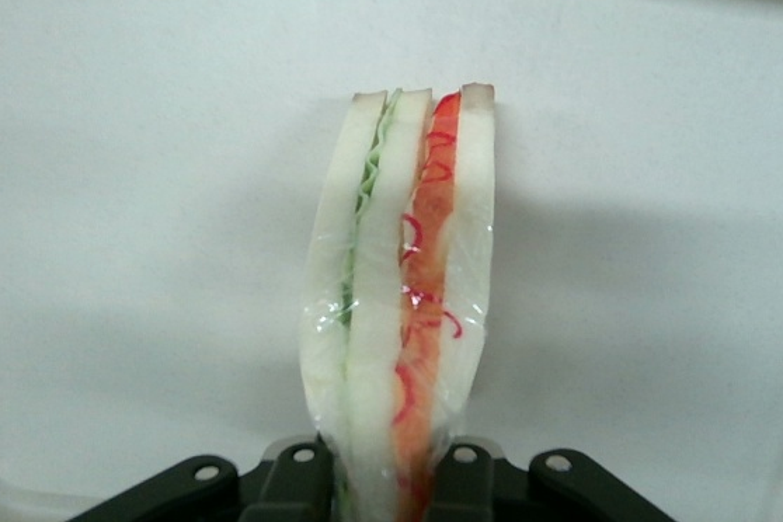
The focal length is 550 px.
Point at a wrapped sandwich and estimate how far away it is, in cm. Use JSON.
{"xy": [399, 315], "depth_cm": 12.8}
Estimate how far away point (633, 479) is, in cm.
24.1
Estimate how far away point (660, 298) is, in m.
0.221
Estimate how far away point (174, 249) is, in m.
0.217
